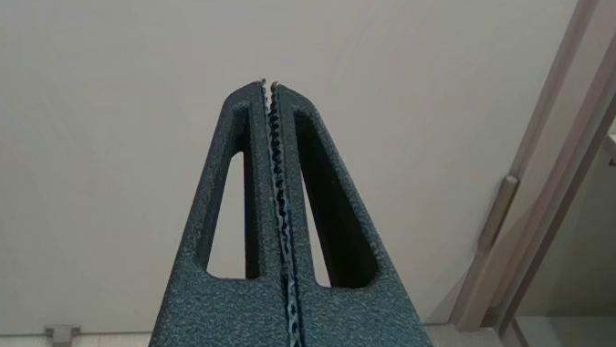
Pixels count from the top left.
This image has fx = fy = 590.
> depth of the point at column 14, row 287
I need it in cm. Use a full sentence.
In camera coordinates, the point at column 14, row 287 has a depth of 78.3 cm.
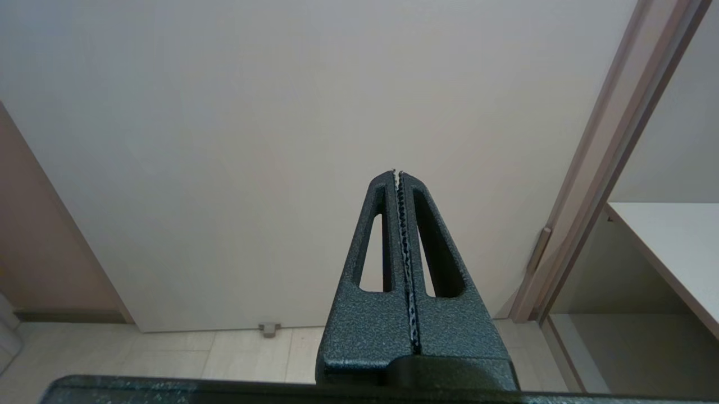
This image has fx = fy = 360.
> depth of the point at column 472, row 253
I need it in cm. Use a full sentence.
In camera coordinates, the point at column 472, row 253 has a depth of 75.6 cm.
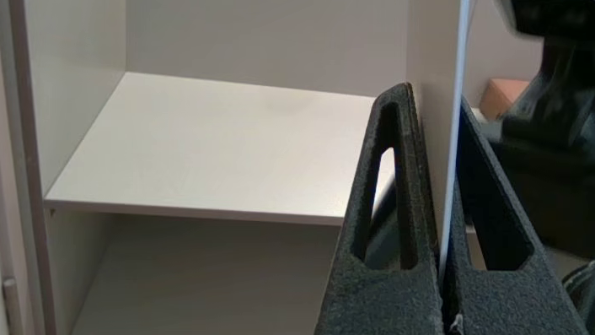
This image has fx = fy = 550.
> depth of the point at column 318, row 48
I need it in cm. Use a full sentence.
In camera coordinates, the point at column 318, row 48 has a depth of 128.1 cm.
